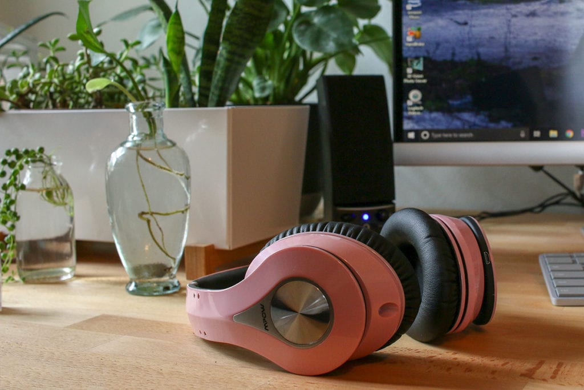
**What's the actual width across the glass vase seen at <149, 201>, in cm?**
The glass vase seen at <149, 201>: about 6.7 cm.

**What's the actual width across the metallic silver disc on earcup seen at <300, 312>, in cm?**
The metallic silver disc on earcup seen at <300, 312>: about 3.6 cm.

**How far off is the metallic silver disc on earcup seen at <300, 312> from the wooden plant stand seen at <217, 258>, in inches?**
Roughly 10.4 in in a straight line.

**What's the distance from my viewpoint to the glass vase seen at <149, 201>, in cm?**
The camera is 79.2 cm from the glass vase seen at <149, 201>.

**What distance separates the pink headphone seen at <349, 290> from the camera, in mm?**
It's 585 mm away.

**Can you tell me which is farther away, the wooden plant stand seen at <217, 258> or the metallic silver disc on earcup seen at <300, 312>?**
That's the wooden plant stand.

